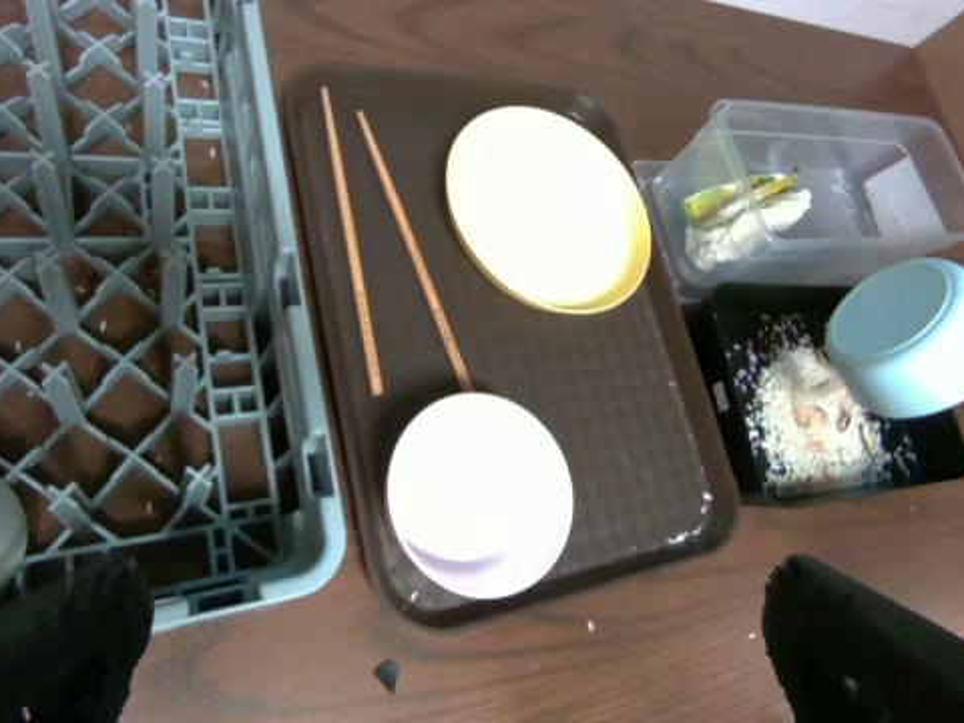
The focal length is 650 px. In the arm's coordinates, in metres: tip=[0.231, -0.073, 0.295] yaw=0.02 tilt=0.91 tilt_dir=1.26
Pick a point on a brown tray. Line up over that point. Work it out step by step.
Brown tray: pixel (597, 372)
Spot straight below the gripper: (250, 613)
Offset right in the picture: about 0.252 m
Offset up in the picture: about 0.180 m
Picture right, in the arm's axes = (cos(yaw), sin(yaw)) = (cos(0.02), sin(0.02)) = (1.000, 0.020)
Picture up, in the arm's axes = (-sin(yaw), cos(yaw)) = (-0.020, 1.000)
Move = offset right * picture right + offset up * picture up = 0.252 * (1.000, 0.020) + 0.180 * (-0.020, 1.000) = (0.248, 0.185) m
Target = tip + move = (0.231, -0.073) + (0.248, 0.185) = (0.479, 0.112) m
Length of the move = sqrt(0.248^2 + 0.185^2) = 0.309 m
Lined up already (within 0.02 m)? 0.309 >= 0.02, so no
